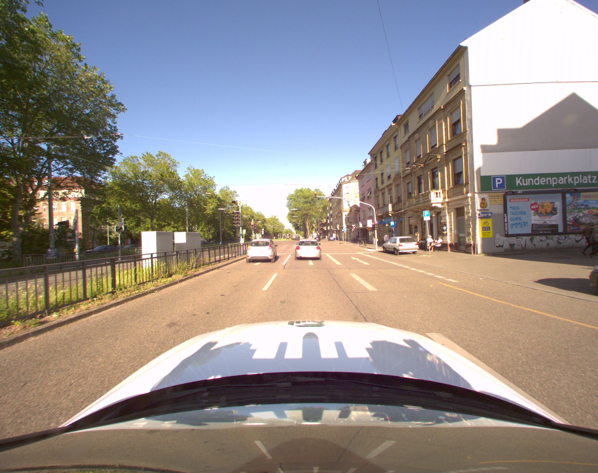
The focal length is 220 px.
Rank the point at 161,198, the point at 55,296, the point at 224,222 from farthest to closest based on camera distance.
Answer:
the point at 224,222 > the point at 161,198 > the point at 55,296

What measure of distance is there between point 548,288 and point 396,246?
35.7 feet

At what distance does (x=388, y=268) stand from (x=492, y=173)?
1103cm

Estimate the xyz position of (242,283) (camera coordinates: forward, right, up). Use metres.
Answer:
(7.34, -2.00, -1.57)

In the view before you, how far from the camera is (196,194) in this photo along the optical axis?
49.1 m

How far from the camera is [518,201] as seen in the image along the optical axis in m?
14.8

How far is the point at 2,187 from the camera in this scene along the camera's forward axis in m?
19.5

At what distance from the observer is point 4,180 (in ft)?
57.9

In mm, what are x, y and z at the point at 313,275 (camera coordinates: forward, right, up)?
(8948, 423, -1585)

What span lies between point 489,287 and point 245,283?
24.9 feet

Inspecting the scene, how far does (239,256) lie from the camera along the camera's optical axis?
16.2 m

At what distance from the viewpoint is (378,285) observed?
6.98 m

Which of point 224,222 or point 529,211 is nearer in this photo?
point 529,211

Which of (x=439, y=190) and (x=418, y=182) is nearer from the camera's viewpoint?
(x=439, y=190)

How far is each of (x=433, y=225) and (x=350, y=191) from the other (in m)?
39.4

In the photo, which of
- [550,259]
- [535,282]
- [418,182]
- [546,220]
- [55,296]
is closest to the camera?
[55,296]

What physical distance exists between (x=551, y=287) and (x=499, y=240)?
1001cm

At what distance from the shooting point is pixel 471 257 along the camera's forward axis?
13556 millimetres

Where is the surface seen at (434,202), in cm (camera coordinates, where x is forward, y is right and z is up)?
(1784, 1044, 259)

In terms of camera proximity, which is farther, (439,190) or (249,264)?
(439,190)

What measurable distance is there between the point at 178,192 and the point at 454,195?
45.8 meters

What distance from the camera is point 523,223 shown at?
14801mm

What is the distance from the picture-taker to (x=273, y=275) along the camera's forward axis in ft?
29.7
